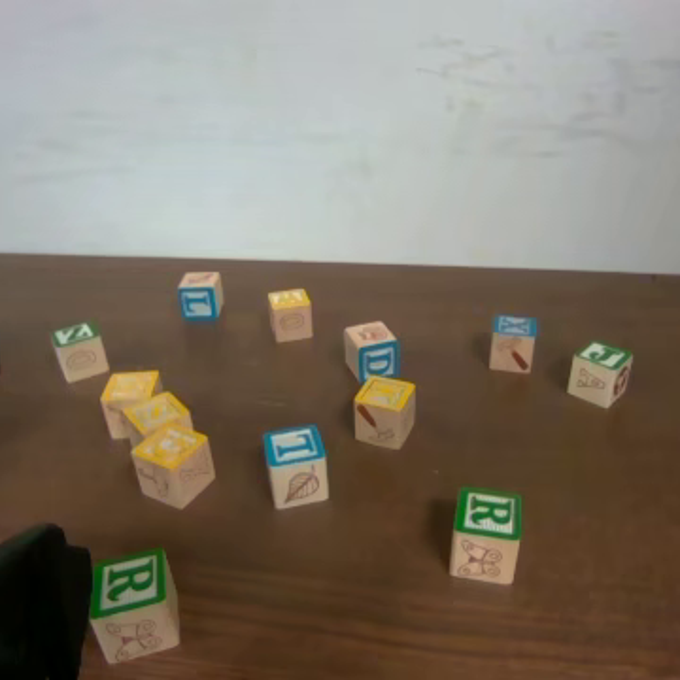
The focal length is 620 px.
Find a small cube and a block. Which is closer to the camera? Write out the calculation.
Small cube: at (601, 361), depth ~ 41.2 cm
Block: at (484, 554), depth ~ 28.4 cm
Comparison: 28.4 < 41.2
Closer to the camera: block
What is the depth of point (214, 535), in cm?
31.9
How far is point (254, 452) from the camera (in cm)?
37.8
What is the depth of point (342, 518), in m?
0.329
